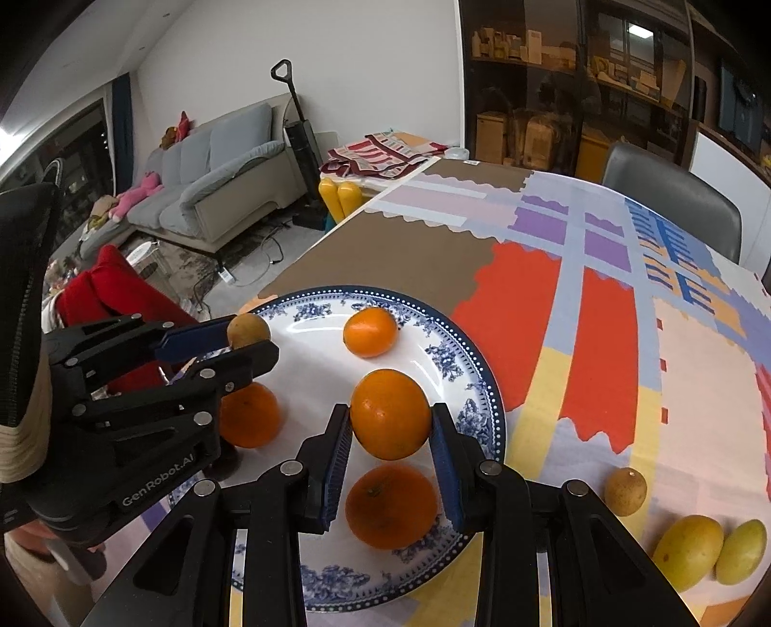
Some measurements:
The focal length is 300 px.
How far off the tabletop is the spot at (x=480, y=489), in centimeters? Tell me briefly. It's 7.7 cm up.
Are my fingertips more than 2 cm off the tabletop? yes
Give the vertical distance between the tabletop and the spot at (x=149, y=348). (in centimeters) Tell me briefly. Its height is 7.8 cm.
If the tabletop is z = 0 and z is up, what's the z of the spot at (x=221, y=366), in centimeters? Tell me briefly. Its height is 7.0 cm.
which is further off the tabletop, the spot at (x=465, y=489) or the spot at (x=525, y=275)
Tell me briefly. The spot at (x=465, y=489) is higher.
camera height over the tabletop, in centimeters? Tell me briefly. The camera is at 16.3 cm.
